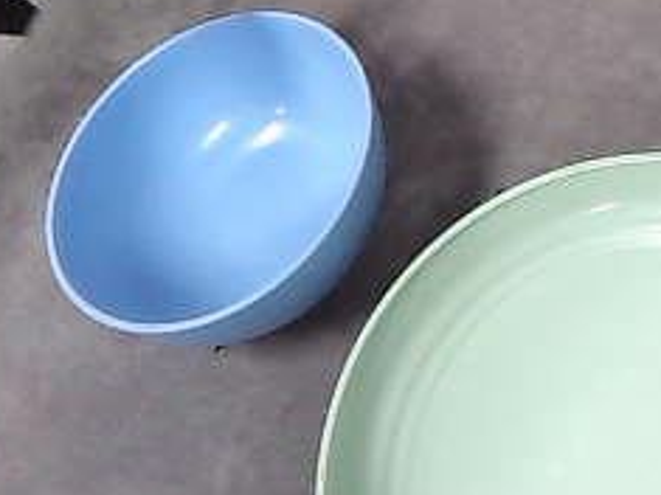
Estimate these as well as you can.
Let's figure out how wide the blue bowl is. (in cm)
13.1 centimeters.
